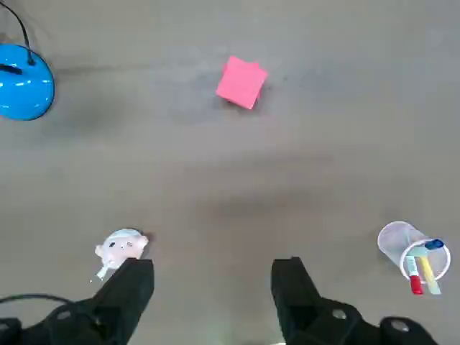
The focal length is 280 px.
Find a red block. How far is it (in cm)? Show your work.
Pixel: (243, 78)
Opposite edges: (232, 102), (249, 62)
Apparent size = √((249 − 232)² + (102 − 62)²) = 43 px
Real size ≈ 6.3 cm
Depth = focal length × real size / apparent size = 280 × 6.3 / 43 = 41.0 cm
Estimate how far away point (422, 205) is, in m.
0.582
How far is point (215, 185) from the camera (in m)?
0.579
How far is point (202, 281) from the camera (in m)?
0.630
